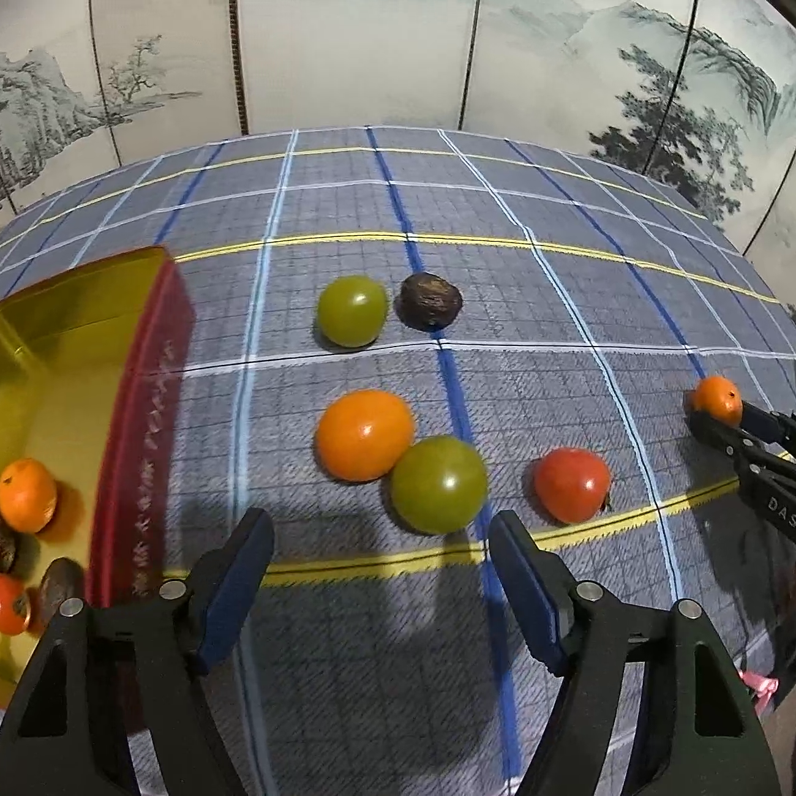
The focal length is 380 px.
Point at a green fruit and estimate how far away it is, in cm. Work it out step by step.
Position in the image: (441, 476)
Endpoints: (390, 484), (487, 484)
Span in the image = 487 − 390 = 97 px
Actual span ≈ 3.5 cm
Distance = focal length × actual span / span in the image = 380 × 3.5 / 97 = 13.7 cm
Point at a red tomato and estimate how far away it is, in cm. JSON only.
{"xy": [570, 476], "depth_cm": 13.6}
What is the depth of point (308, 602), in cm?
13.0
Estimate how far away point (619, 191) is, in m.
0.388
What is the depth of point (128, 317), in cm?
20.4
